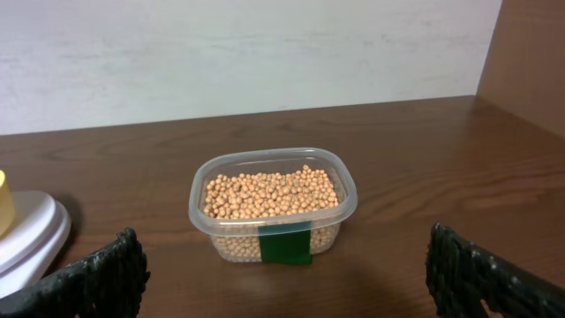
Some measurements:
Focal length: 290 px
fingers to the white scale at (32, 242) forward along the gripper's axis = 15.1 centimetres.
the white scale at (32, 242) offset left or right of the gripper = Left 25.0 centimetres.
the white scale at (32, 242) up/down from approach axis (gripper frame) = Down 12.5 centimetres.
